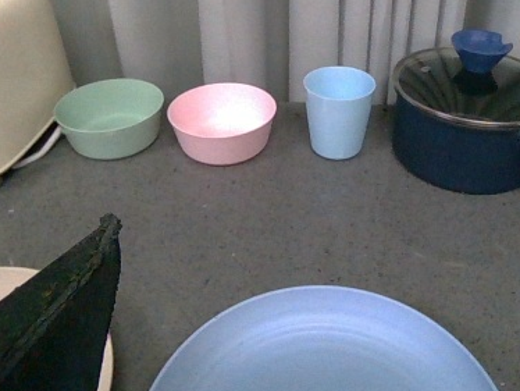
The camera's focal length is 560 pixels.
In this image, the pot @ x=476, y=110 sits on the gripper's right.
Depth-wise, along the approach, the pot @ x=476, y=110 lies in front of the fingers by 37.7 cm.
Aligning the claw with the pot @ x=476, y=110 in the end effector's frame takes 15.6 cm right and 18.4 cm down.
